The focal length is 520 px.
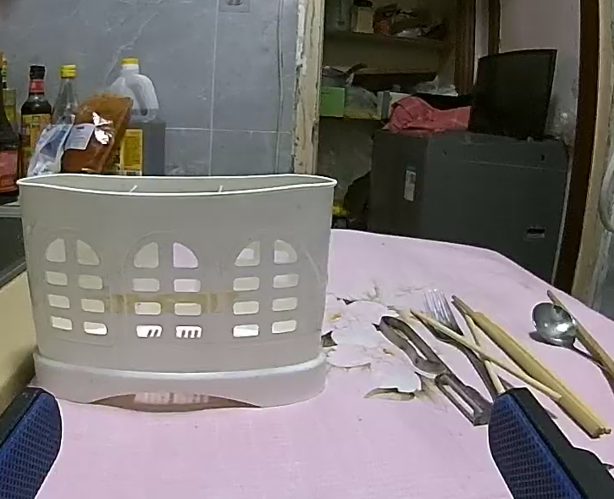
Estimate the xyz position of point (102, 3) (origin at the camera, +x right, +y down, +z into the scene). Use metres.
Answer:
(-0.397, -0.488, 0.889)

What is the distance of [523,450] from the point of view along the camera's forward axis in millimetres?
93

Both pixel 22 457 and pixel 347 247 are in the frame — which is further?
pixel 347 247

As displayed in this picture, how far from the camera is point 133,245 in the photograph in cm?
26.5

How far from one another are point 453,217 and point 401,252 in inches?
33.25

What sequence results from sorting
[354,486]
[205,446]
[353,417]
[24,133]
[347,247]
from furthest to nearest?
[24,133], [347,247], [353,417], [205,446], [354,486]

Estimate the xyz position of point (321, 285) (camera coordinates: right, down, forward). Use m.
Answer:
(0.009, 0.021, 0.312)

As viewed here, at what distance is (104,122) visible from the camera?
842 millimetres

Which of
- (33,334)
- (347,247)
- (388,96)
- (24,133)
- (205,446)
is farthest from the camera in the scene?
(388,96)

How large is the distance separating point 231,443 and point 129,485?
6.2cm

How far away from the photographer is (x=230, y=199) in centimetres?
26.8

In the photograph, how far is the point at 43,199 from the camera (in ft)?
0.853

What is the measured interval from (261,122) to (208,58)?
0.531 feet

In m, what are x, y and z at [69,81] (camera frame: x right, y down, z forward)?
(-0.464, -0.333, 0.912)

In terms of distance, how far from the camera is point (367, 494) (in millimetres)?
227

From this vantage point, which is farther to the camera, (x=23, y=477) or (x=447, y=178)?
(x=447, y=178)

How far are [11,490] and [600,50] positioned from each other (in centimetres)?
132.2

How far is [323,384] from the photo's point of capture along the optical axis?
32.3 cm

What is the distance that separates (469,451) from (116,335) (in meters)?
0.208

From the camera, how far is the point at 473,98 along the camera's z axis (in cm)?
185.0

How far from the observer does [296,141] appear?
1.002 meters

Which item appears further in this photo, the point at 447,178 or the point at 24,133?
the point at 447,178

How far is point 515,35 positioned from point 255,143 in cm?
138.1
